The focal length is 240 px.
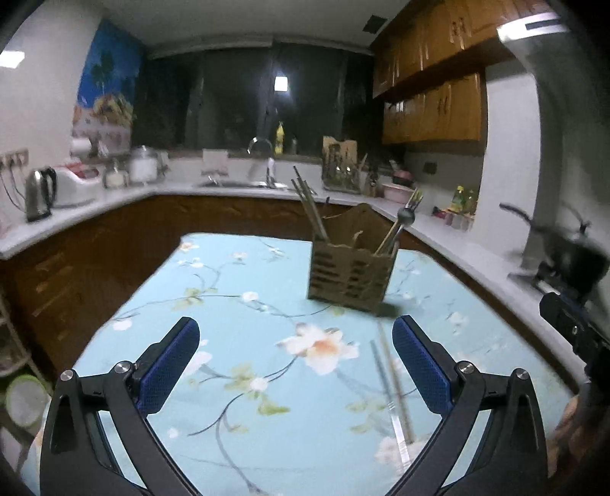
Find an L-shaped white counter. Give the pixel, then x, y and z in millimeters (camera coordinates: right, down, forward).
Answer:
[114,198], at (-983, -284, 998)

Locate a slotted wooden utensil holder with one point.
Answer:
(353,273)

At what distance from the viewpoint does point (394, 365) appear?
11.25 inches

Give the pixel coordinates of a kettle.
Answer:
[38, 198]

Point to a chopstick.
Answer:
[396, 377]

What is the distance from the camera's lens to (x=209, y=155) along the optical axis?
1.76 m

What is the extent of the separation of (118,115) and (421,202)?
2.56 m

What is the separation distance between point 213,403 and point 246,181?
1.83m

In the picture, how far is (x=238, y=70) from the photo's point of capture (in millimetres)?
1680

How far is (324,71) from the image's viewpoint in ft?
5.62

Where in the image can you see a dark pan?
[568,256]

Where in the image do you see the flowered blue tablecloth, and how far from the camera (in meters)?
(229, 290), 0.436 meters

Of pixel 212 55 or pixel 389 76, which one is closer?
pixel 389 76

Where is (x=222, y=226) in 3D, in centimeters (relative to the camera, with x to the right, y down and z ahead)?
(-45.4, -15.1, 144.3)

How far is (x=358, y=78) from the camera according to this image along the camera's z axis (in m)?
1.73

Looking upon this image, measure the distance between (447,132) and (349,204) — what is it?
0.76 m

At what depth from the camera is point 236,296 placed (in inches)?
16.69

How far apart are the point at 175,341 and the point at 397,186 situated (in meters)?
1.87

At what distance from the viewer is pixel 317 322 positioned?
0.38 m

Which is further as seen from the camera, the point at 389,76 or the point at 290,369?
the point at 389,76

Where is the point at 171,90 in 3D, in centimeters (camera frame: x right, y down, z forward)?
(-120.1, -157.5, 168.0)

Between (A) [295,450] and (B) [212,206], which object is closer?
(A) [295,450]

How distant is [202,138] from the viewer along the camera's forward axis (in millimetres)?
1880
